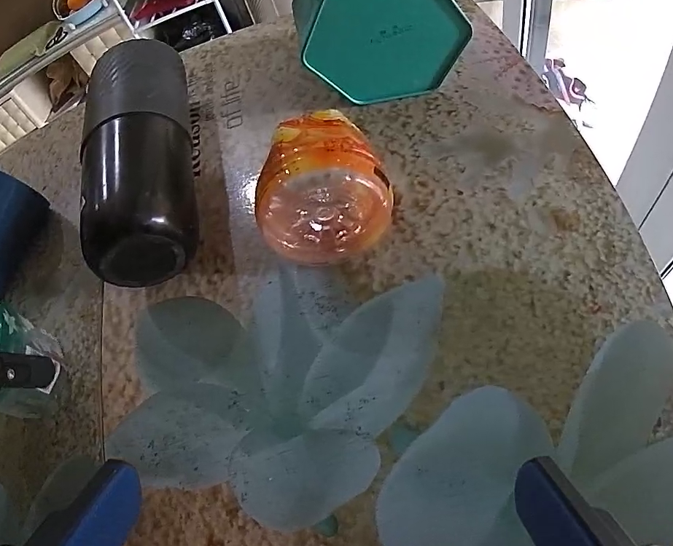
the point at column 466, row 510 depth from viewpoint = 0.170 metres.
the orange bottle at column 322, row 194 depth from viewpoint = 0.196 metres.
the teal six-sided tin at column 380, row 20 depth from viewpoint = 0.232 metres.
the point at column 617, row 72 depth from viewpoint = 1.117 metres.
